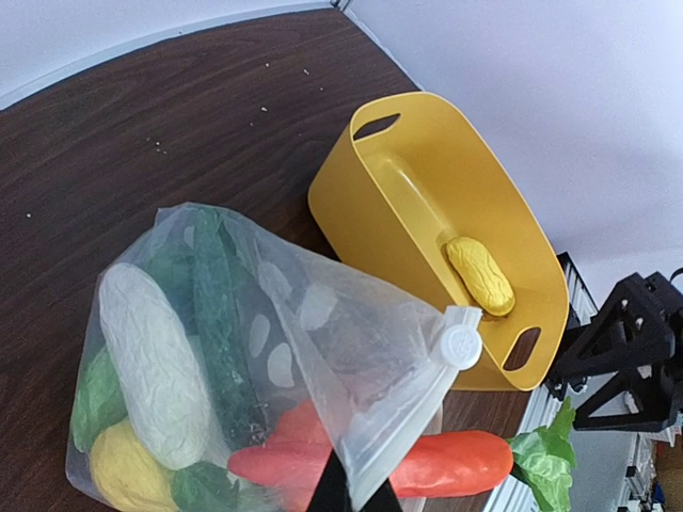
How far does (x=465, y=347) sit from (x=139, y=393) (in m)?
0.168

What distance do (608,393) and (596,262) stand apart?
1.737 ft

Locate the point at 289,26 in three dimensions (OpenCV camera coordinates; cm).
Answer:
(-9.5, -37.6, 47.0)

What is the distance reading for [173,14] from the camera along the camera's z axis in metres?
0.350

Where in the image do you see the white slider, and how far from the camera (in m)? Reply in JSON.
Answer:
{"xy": [461, 346], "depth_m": 0.125}

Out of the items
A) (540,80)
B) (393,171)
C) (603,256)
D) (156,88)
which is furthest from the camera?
(603,256)

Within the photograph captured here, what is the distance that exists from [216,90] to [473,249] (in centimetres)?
36.7

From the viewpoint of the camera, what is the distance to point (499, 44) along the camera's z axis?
50.3 centimetres

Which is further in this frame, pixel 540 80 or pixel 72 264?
pixel 540 80

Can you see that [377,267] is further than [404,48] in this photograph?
No

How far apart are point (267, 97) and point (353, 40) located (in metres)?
0.259

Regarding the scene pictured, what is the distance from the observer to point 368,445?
0.082 meters

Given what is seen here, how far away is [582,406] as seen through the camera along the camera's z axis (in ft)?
0.764

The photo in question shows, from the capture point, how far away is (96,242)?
0.821 feet

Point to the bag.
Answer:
(321,332)

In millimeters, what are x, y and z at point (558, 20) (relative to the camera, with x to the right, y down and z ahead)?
(339, -400, 422)

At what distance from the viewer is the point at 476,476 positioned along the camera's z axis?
0.572 feet

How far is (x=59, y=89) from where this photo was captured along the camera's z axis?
26.0 centimetres

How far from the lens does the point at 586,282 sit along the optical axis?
2.243 feet
